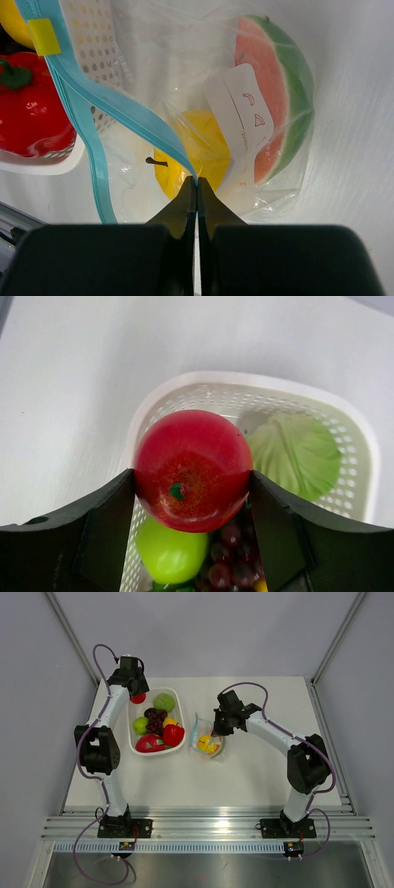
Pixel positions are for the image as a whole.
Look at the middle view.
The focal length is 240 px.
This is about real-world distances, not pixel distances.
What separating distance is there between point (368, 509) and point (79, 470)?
0.321 meters

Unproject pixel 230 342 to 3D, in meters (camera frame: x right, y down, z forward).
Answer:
(0.041, -0.130, 0.300)

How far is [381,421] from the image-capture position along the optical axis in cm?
31.2

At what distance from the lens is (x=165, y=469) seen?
12.3 centimetres

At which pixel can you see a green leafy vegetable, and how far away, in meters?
[295, 453], 0.220 meters

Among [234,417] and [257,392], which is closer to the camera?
[257,392]

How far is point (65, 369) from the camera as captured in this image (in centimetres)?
29.5

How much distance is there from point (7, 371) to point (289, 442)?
1.116 ft

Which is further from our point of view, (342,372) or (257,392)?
(342,372)

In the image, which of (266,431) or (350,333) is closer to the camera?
(266,431)

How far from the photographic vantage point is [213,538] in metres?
0.243

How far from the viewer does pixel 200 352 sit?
30.0 centimetres

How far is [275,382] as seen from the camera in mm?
218

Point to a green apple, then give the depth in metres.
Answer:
(169, 552), 0.227 metres

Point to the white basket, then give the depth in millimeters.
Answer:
(363, 456), 229 millimeters

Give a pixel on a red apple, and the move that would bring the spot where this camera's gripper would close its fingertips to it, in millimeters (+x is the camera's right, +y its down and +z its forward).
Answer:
[192,469], offset (-1, -7, -28)

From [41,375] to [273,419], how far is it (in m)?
0.283

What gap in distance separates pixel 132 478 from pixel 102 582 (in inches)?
2.12

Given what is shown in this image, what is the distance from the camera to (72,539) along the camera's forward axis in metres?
0.068

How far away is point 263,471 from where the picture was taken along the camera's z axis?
0.765ft

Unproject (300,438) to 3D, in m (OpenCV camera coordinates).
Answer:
(0.096, -0.007, 0.222)
